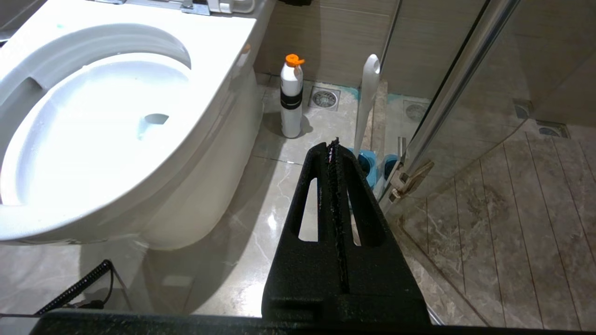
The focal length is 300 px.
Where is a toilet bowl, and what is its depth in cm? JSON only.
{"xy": [131, 108], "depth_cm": 63.7}
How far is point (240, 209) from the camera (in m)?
0.777
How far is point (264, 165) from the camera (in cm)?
84.7
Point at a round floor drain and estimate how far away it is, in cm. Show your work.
Location: (323, 98)
Opposite edges: (312, 99), (336, 99)
Apparent size = 336 - 312 = 24 px
Real size ~ 8.0 cm
Depth = focal length * real size / apparent size = 300 * 8.0 / 24 = 100.0 cm
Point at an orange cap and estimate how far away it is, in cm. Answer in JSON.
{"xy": [292, 62], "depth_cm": 69.4}
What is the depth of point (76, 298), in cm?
66.3
